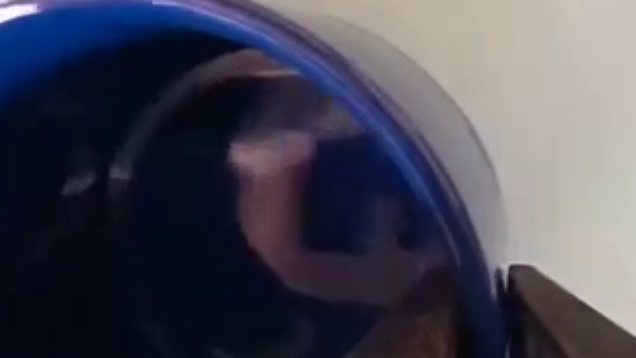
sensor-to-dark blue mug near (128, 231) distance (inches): 5.9
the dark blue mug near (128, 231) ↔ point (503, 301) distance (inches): 3.3
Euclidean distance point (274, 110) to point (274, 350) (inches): 2.0
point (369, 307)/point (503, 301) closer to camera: point (503, 301)
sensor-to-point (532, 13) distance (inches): 7.8
